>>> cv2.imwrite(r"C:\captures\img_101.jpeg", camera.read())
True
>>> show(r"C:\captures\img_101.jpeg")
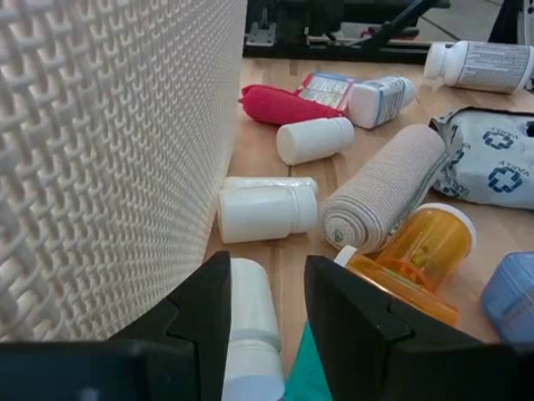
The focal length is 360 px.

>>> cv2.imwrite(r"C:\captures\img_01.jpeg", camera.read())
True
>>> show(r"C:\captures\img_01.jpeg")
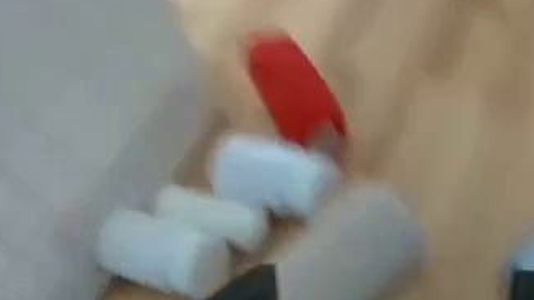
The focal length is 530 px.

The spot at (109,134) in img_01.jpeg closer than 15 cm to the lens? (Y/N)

N

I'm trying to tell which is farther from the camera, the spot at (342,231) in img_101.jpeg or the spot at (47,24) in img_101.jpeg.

Looks like the spot at (342,231) in img_101.jpeg.

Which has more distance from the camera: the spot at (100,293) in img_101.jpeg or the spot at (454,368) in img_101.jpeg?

The more distant is the spot at (100,293) in img_101.jpeg.

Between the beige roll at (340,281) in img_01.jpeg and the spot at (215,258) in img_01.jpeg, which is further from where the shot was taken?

The spot at (215,258) in img_01.jpeg is farther.

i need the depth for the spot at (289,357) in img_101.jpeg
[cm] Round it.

Maybe 19 cm.

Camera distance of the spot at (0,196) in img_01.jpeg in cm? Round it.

That's 27 cm.

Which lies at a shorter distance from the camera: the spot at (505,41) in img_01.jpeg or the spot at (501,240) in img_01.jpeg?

The spot at (501,240) in img_01.jpeg is closer to the camera.

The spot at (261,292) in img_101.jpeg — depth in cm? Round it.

I'd say 20 cm.

